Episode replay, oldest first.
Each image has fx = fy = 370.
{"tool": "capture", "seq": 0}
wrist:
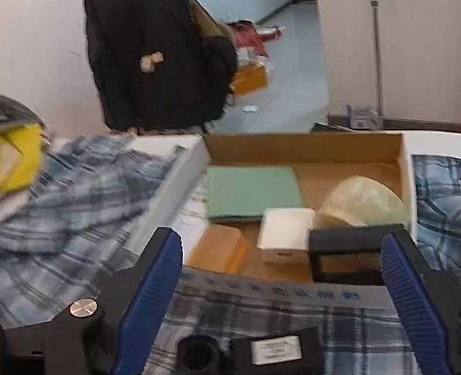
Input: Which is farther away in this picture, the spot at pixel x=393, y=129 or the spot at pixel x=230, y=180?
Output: spot at pixel x=393, y=129
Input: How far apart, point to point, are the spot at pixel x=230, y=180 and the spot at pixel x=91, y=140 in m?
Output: 0.32
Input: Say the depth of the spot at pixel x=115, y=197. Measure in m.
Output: 0.45
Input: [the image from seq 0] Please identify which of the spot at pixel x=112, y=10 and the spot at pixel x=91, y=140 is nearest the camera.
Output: spot at pixel x=91, y=140
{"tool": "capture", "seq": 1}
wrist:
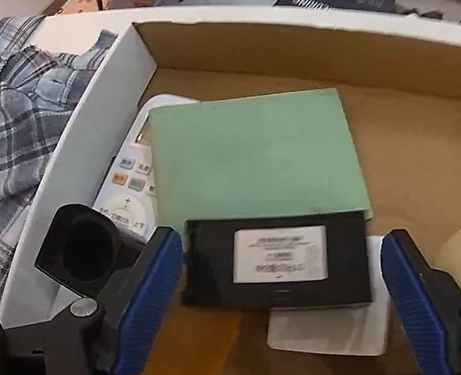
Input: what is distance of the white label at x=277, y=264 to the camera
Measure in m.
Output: 0.13
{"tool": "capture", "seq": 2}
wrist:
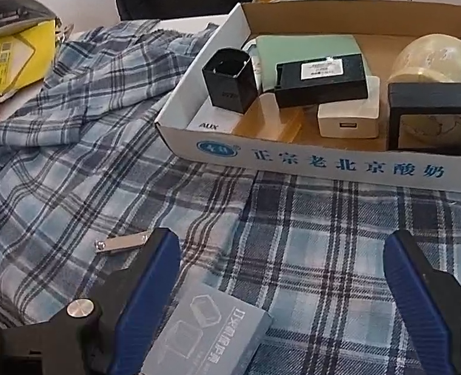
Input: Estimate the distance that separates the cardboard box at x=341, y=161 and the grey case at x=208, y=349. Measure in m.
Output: 0.13
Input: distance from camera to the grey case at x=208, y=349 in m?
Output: 0.18
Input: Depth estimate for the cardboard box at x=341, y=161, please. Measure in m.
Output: 0.22
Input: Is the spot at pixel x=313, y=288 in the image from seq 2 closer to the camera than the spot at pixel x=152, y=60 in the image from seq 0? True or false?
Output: True
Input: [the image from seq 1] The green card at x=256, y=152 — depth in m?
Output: 0.17
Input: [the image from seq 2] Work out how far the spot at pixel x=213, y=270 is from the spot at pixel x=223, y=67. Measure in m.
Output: 0.15
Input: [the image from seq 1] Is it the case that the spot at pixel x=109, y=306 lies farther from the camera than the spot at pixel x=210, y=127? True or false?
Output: False
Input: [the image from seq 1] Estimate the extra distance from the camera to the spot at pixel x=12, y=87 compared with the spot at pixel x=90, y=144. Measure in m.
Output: 0.05
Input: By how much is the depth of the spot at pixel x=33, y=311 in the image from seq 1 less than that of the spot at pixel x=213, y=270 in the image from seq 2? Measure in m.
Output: 0.08
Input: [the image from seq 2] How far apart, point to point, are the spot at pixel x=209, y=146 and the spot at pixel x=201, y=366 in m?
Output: 0.15
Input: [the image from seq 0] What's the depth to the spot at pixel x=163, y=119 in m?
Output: 1.56
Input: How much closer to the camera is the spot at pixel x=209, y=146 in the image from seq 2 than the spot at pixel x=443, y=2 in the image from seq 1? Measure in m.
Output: 0.89
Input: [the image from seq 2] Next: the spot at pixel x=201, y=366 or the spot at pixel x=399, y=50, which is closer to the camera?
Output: spot at pixel x=201, y=366
